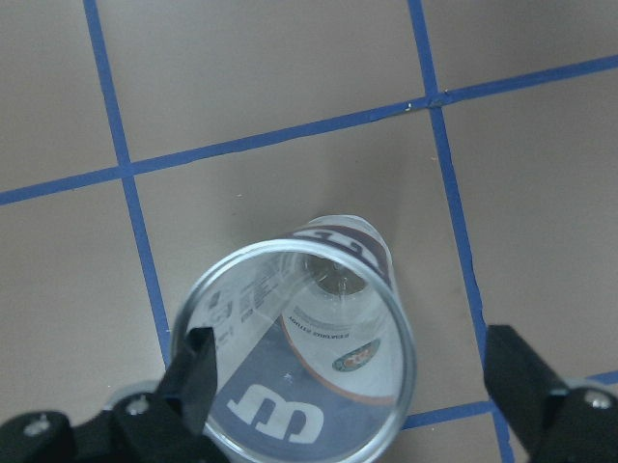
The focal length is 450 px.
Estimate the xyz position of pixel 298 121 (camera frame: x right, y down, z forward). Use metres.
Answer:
(-0.014, -0.083, 0.343)

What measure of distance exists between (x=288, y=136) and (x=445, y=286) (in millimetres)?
165

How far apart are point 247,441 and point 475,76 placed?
0.30 metres

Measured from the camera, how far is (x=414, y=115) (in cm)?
34.2

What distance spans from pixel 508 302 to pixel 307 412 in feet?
0.69

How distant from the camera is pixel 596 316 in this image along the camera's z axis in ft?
1.12

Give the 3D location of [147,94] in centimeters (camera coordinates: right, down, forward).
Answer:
(-12.9, -10.4, 34.4)

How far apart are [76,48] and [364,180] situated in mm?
242

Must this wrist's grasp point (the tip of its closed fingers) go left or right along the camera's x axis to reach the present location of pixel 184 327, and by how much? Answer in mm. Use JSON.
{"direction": "left", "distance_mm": 62}

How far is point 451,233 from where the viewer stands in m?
0.34

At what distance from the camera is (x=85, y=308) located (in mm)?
347

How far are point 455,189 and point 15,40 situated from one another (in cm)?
35.5

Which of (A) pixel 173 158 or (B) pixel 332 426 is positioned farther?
(A) pixel 173 158

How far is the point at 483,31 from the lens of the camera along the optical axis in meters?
0.34

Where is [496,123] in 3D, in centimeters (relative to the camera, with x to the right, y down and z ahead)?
(13.6, -8.0, 34.1)

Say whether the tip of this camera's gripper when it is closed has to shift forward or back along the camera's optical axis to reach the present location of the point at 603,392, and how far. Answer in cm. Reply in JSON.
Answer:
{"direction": "back", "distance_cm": 5.9}

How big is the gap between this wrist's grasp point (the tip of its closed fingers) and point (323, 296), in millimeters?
168

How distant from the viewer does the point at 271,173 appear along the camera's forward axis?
34.4 cm

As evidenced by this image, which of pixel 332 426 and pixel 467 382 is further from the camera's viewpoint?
pixel 467 382

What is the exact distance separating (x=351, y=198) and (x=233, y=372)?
17.7 cm

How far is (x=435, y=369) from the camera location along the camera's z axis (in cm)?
34.4

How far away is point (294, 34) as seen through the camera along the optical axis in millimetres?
342

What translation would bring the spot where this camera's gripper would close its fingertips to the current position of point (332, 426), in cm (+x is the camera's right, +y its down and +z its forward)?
(-0.5, 4.4, 2.9)

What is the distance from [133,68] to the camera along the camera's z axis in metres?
0.34

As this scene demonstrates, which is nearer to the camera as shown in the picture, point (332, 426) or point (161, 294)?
point (332, 426)
